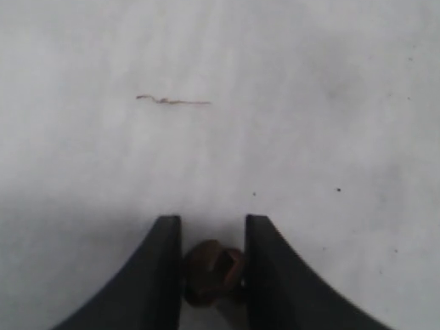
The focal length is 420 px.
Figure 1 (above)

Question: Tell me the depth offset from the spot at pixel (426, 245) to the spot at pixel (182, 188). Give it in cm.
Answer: -3.8

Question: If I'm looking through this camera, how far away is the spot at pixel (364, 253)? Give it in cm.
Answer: 15.0

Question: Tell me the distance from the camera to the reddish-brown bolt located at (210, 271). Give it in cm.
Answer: 11.6

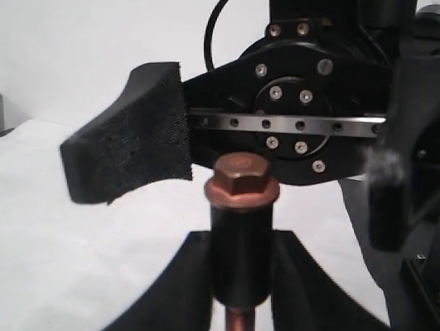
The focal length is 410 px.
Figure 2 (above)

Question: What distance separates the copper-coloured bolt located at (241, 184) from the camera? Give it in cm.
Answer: 10.1

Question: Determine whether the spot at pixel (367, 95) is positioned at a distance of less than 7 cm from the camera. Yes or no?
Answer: No

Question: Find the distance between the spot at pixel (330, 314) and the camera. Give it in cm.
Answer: 7.5

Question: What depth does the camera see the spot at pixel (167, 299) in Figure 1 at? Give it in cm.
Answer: 9.2

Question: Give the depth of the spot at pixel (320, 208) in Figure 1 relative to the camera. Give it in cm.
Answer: 14.2

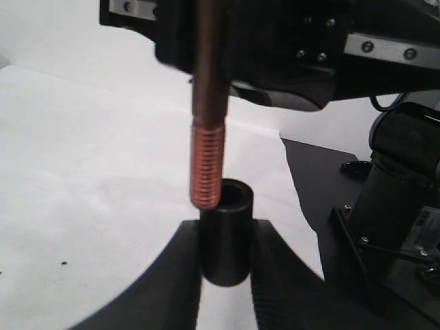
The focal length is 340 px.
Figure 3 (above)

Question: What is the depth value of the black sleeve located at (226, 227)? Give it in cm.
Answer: 10.5

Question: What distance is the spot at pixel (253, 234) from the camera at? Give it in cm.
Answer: 10.5

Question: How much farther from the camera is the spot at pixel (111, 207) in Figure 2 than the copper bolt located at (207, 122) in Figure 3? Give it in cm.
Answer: 41.8

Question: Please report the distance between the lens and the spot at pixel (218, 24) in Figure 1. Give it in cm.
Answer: 12.3

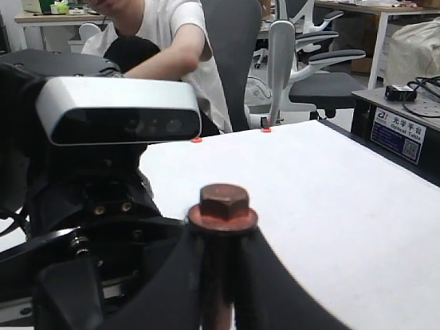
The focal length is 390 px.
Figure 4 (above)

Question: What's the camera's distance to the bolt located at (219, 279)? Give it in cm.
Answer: 10.5

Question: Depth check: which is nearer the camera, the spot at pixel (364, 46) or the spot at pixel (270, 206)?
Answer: spot at pixel (270, 206)

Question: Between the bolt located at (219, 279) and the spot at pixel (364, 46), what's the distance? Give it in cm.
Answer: 356.9

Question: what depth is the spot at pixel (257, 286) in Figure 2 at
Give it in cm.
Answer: 11.1

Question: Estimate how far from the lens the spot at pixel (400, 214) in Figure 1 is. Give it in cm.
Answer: 15.5

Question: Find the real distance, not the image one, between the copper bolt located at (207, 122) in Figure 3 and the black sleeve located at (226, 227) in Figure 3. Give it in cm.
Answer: 3.6

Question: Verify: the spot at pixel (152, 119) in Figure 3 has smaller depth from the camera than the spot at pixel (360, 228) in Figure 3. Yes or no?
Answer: No

